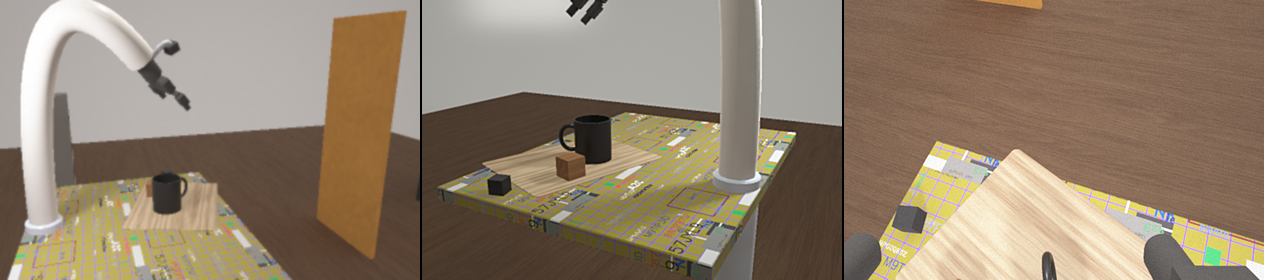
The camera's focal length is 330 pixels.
**how much do we shift the wrist sideways to center the fingers on the block at x=909, y=219**
6.3 inches to the left

**How far must the end effector move forward until its tips are level with the block at x=909, y=219?**
11.5 inches

